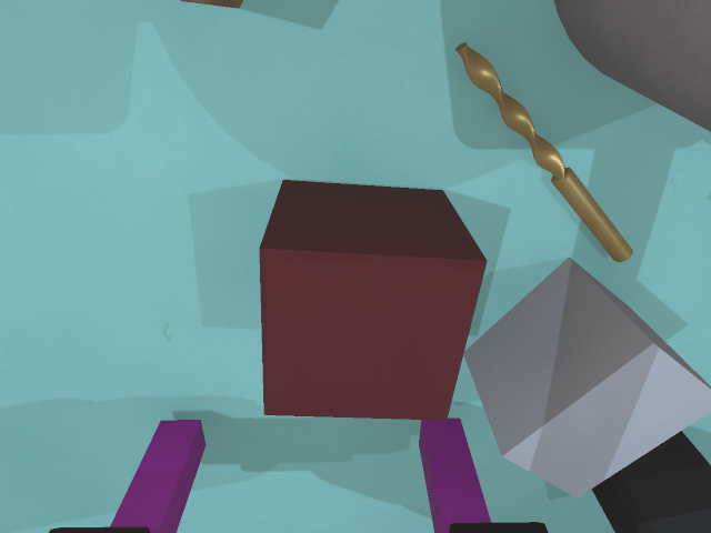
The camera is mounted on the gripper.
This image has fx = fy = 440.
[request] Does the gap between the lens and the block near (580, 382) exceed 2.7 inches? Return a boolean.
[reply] True
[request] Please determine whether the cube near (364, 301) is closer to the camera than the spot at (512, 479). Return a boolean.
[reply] True
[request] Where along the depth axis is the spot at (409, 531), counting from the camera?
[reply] 6.8 inches
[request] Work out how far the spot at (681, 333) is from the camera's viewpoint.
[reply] 5.1 inches
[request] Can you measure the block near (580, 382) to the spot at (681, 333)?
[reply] 2.4 inches
